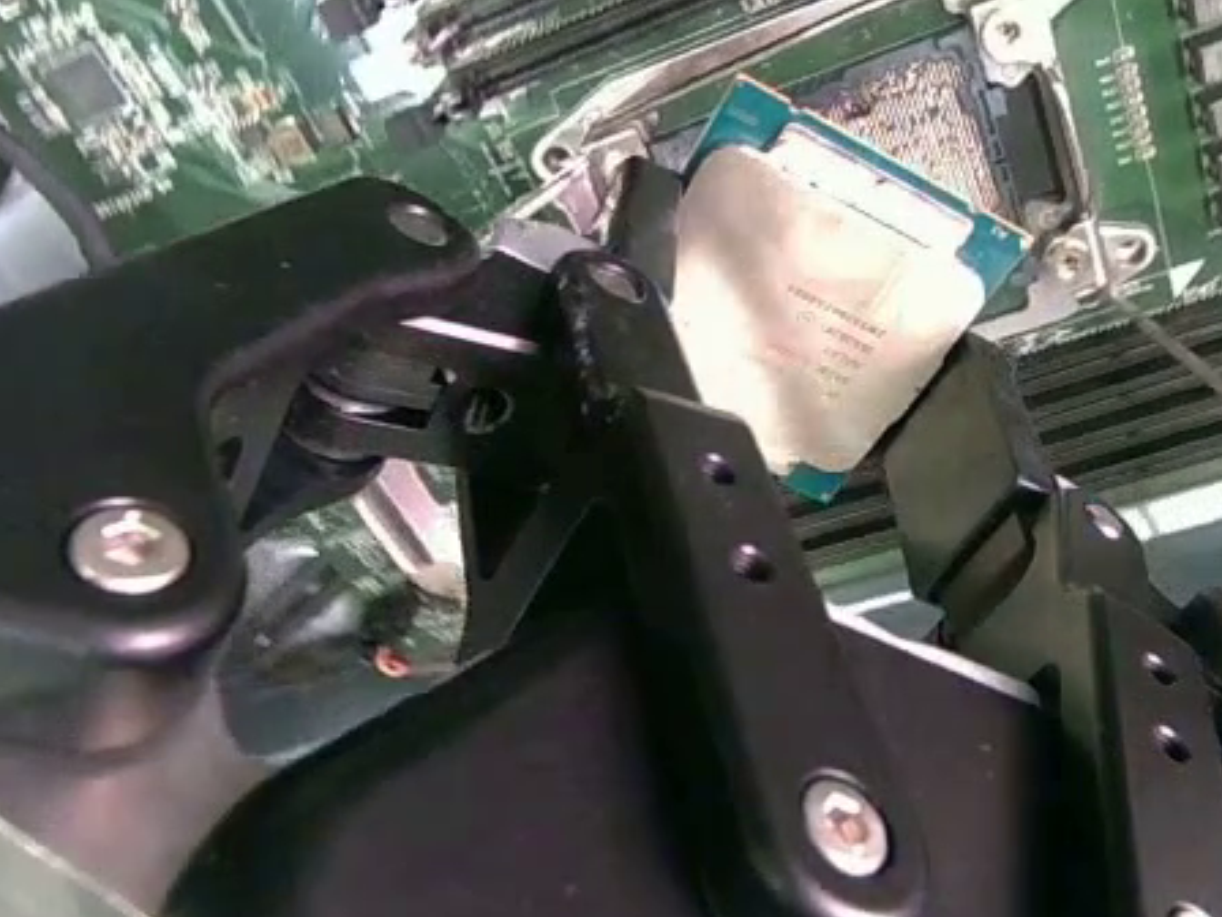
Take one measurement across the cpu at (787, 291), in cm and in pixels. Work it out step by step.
Real span ≈ 4.2 cm
Edges: (678, 229), (932, 374)
Apparent span = sqrt((932 - 678)^2 + (374 - 229)^2) = 292 px
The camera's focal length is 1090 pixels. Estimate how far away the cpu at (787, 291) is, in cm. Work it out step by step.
Distance = focal length * real span / apparent span = 1090 * 4.2 / 292 = 15.7 cm
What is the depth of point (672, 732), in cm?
7.1
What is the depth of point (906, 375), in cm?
15.5
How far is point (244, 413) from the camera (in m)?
0.084
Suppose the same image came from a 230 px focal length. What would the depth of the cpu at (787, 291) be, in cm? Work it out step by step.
Distance = focal length * real span / apparent span = 230 * 4.2 / 292 = 3.3 cm
